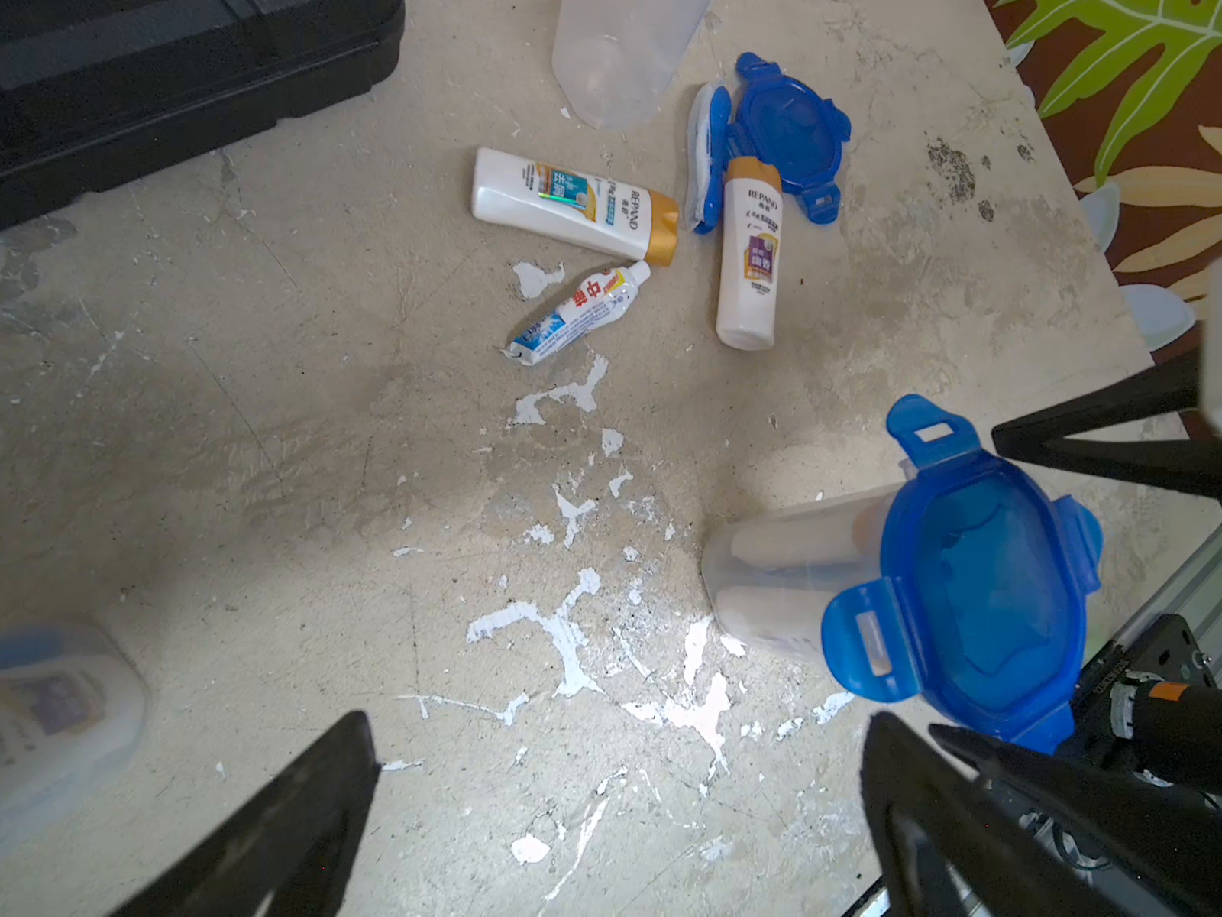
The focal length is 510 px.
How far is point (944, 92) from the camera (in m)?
0.455
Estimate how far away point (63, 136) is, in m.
0.199
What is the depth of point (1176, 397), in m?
0.143
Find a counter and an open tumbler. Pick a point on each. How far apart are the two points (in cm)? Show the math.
Counter: at (208, 475), depth ≈ 22.8 cm
Open tumbler: at (619, 54), depth ≈ 29.0 cm
Difference in the image plane ≈ 28.5 cm
Depth difference = 29.0 − 22.8 = 6.2 cm
Distance = √(difference in the image plane² + depth difference²) = √(28.5² + 6.2²) = 29.2 cm
